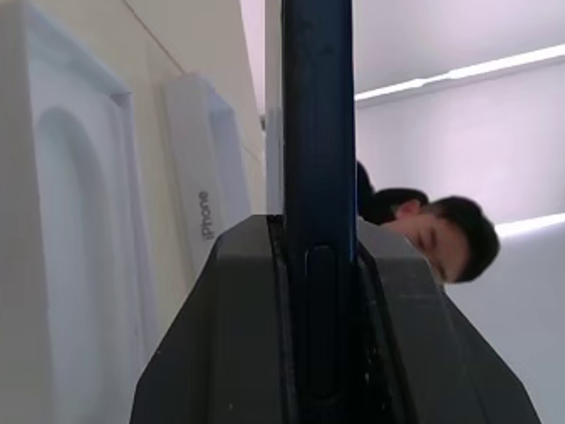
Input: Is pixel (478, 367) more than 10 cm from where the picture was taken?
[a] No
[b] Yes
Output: [a]
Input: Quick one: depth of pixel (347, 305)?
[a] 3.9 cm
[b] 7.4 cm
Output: [b]
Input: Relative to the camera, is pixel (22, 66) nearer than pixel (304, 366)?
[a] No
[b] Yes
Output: [a]
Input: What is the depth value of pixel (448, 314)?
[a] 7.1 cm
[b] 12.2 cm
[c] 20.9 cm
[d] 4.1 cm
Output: [a]
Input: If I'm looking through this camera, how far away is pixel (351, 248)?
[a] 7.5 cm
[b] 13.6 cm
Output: [a]
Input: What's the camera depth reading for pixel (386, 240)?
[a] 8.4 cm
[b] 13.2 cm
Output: [a]
